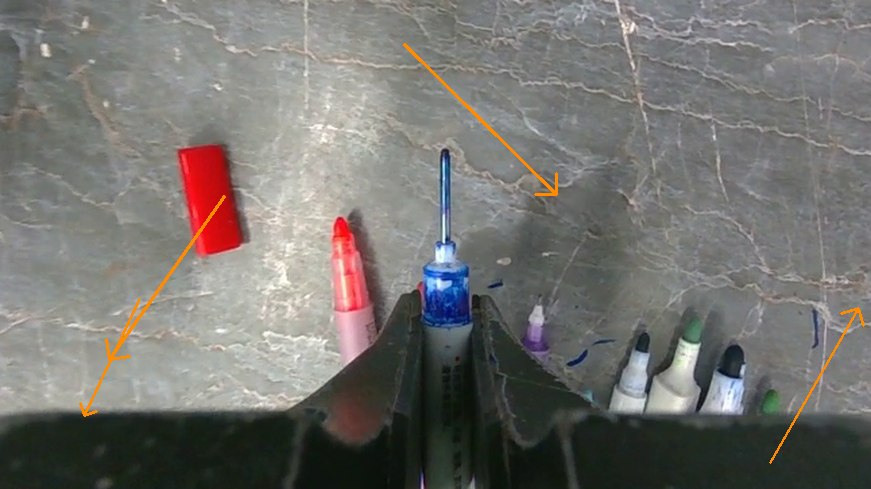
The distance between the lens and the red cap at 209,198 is 16.5 cm.
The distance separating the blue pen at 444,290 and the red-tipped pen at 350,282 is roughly 5.6 cm.
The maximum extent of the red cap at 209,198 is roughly 3.1 cm.
